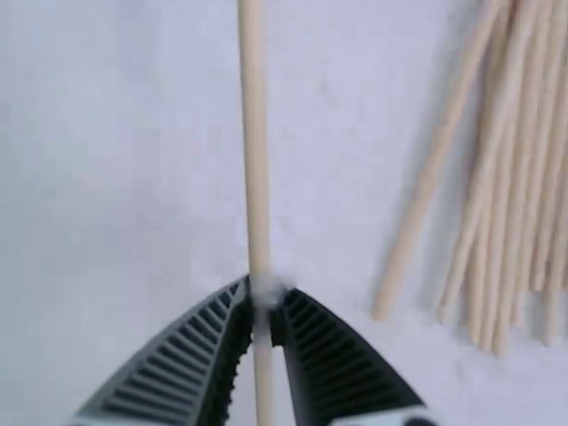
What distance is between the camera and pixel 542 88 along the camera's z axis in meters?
0.155

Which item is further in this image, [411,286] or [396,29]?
[411,286]

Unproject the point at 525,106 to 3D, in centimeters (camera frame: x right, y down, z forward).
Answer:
(8.8, -3.9, 15.6)

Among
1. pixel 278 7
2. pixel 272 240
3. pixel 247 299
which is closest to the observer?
pixel 247 299

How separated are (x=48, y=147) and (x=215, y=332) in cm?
11.7

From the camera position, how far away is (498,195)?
6.64 inches

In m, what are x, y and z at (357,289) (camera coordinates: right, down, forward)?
(0.032, 0.034, 0.187)

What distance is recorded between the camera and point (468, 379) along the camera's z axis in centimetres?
20.0

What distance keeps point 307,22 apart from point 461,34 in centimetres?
5.4

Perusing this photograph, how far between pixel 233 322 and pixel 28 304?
0.140 meters

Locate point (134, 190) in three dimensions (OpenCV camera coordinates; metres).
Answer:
(-0.062, -0.009, 0.176)

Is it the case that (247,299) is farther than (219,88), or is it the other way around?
(219,88)

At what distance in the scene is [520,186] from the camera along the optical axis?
164 mm

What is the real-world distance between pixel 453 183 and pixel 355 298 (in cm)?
6.5

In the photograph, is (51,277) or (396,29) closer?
(396,29)

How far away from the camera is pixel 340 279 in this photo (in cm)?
18.6

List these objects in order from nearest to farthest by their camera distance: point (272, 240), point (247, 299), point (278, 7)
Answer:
point (247, 299) < point (278, 7) < point (272, 240)

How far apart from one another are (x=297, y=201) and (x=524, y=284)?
0.333ft

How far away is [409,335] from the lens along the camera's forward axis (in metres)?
0.193

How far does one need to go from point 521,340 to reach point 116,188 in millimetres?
189

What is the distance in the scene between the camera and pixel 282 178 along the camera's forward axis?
172 mm

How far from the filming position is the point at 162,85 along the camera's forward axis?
6.29 inches

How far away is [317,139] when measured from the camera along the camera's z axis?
165 mm
